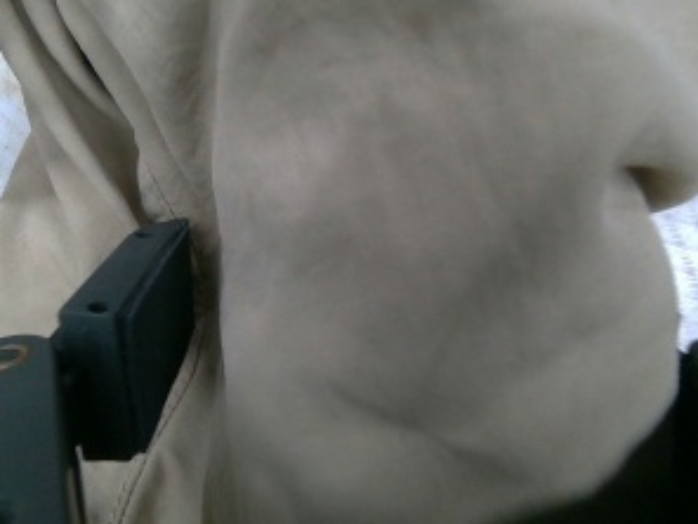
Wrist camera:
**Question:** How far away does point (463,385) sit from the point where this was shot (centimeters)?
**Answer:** About 6.3 centimeters.

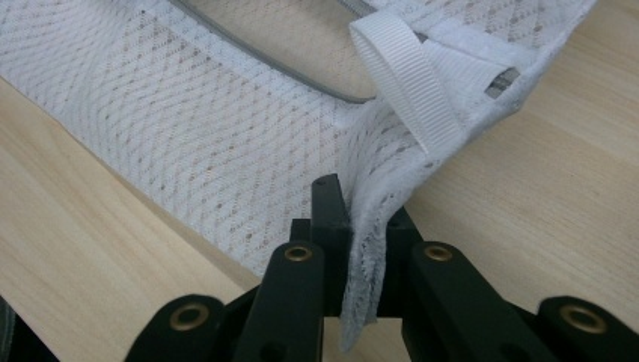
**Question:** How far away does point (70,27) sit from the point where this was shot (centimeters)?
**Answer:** About 17.6 centimeters.

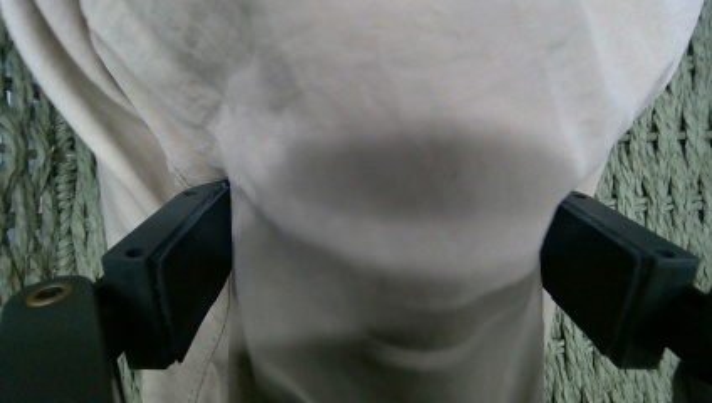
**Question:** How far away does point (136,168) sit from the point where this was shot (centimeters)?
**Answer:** About 10.7 centimeters.

